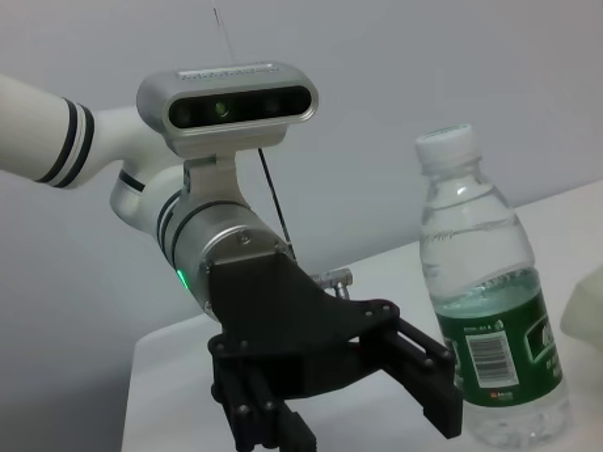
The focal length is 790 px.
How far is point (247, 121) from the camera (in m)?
0.427
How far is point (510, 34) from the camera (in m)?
0.862
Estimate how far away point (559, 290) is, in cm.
64.1
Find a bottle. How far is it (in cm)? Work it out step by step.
Location: (488, 307)
Endpoints: (444, 130), (524, 447)
Apparent size = sqrt((524 - 444)^2 + (447 - 130)^2) = 327 px
Real size: about 17.9 cm
Depth = focal length * real size / apparent size = 790 * 17.9 / 327 = 43.2 cm
